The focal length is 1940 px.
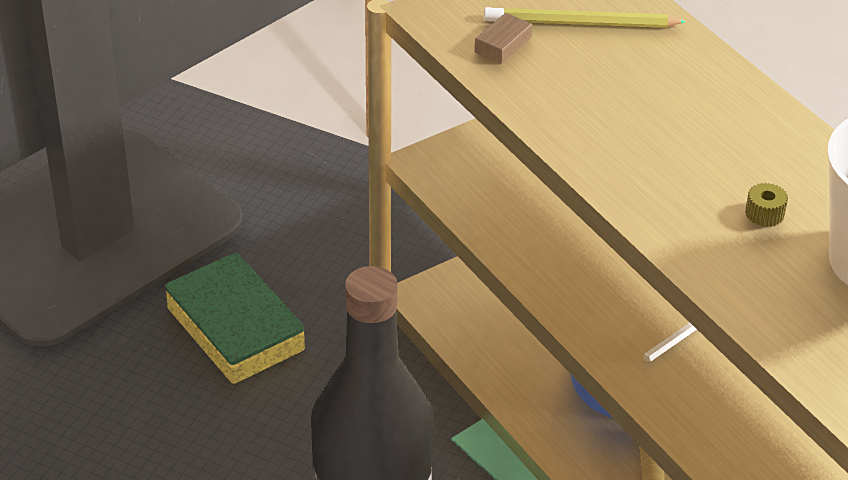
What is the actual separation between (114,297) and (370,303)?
0.464 meters

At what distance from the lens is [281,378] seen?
1.475 meters

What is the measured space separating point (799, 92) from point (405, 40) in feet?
6.508

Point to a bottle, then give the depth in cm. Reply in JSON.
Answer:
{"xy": [372, 396], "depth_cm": 115.6}

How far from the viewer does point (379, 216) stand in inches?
57.37

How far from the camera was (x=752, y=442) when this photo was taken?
123.0cm

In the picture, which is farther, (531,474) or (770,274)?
(531,474)

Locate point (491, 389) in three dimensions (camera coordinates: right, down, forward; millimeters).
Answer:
(50, 111, 1446)

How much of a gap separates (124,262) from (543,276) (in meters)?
0.386

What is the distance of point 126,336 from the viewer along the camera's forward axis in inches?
59.28

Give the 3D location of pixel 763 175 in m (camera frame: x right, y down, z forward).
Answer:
(0.211, -0.040, 1.210)

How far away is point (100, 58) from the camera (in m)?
1.450

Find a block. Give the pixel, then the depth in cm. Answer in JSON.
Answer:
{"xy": [503, 38], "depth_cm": 129.0}

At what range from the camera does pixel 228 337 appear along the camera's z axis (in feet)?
4.819

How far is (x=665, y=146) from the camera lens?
122.9 cm

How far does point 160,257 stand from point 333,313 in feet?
0.491

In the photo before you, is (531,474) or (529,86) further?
(531,474)

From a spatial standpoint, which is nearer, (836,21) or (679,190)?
(679,190)

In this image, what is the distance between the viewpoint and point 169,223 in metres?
1.586
